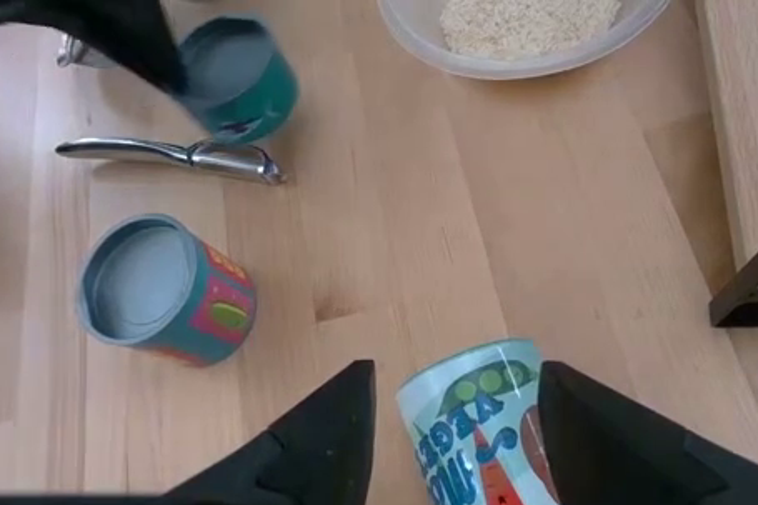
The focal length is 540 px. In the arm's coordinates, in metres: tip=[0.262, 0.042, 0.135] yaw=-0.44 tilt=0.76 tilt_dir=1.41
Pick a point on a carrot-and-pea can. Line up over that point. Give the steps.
Carrot-and-pea can: pixel (467, 400)
Going straight down, the gripper lands at: (504, 439)
Error right in the image ≈ -0.013 m
Error up in the image ≈ 0.013 m
Image right, in the arm's axes = (cos(yaw), sin(yaw)) = (cos(-0.44), sin(-0.44)) = (0.905, -0.426)
Image up, in the arm's axes = (-sin(yaw), cos(yaw)) = (0.426, 0.905)
Move = error right * image right + error up * image up = -0.013 * (0.905, -0.426) + 0.013 * (0.426, 0.905) = (-0.006, 0.017) m
New position = tip + move = (0.262, 0.042) + (-0.006, 0.017) = (0.256, 0.059) m
Length of the move = sqrt((-0.006)^2 + 0.017^2) = 0.018 m
Already lined up (within 0.02 m)? 0.018 < 0.02, so yes
